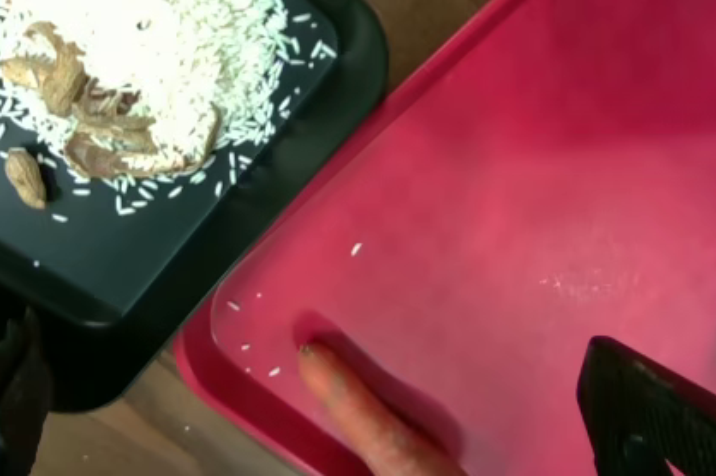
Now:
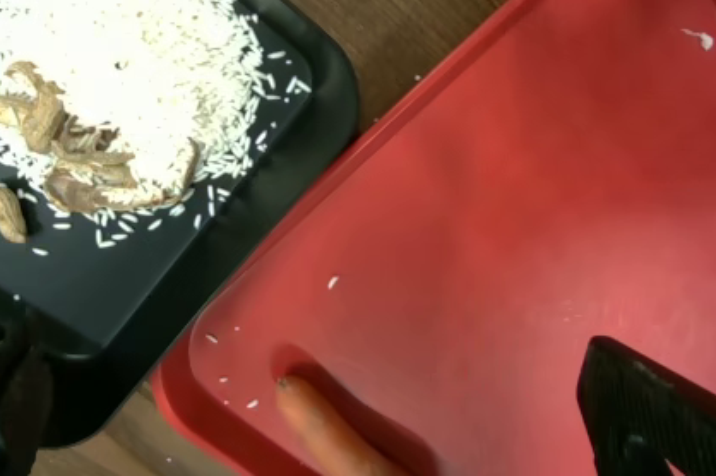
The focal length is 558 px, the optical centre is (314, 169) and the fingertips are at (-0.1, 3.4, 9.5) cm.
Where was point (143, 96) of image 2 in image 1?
[164, 58]
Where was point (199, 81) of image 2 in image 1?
[222, 43]
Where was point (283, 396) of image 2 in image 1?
[305, 364]
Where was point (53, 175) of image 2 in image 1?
[74, 140]
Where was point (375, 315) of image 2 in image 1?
[399, 283]
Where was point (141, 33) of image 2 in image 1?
out of view
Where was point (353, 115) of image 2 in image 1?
[381, 81]
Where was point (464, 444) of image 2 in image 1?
[488, 414]
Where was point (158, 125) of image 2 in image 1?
[180, 89]
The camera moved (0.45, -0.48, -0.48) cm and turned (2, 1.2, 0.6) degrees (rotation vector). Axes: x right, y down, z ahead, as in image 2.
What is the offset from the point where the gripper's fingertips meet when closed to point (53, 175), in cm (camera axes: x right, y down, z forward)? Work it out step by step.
In image 1: (74, 140)
Lens distortion: small
Corrected for the turn = (74, 140) rotated by (-2, -1.2, -0.6) degrees = (60, 162)
Shift in y = 162 - 175 = -13 px
Pixels from centre = 162 - 169 = -7 px
Depth = (focal length * move down - pixels from centre * move ahead) / shift = (558 * (-0.48) - (-7) * (-0.48)) / (-13) = (-267.84 - 3.36) / (-13) = -271.2 / (-13) = 20.9 cm
Right of the camera = (x - centre x) * depth / focal length = (53 - 314) * 20.9 / 558 = -9.8 cm
Down from the camera = (y - centre y) * depth / focal length = (175 - 169) * 20.9 / 558 = 0.2 cm
From the fingertips = (right, down, depth) - fingertips = (-9.8, 0.2, 20.9) - (-0.1, 3.4, 9.5) = (-9.7, -3.2, 11.4) cm
Would closing now pinch that exact spot? no
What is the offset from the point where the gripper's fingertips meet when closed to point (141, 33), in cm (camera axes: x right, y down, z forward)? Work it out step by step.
In image 1: out of view, so can't triangulate
Estimated depth ~ 19.2 cm
Right of the camera = (x - centre x) * depth / focal length = (141 - 314) * 19.2 / 558 = -6.0 cm
Down from the camera = (y - centre y) * depth / focal length = (33 - 169) * 19.2 / 558 = -4.7 cm
From the fingertips = (right, down, depth) - fingertips = (-6.0, -4.7, 19.2) - (-0.1, 3.4, 9.5) = (-5.9, -8.1, 9.7) cm
Would closing now pinch that exact spot? no
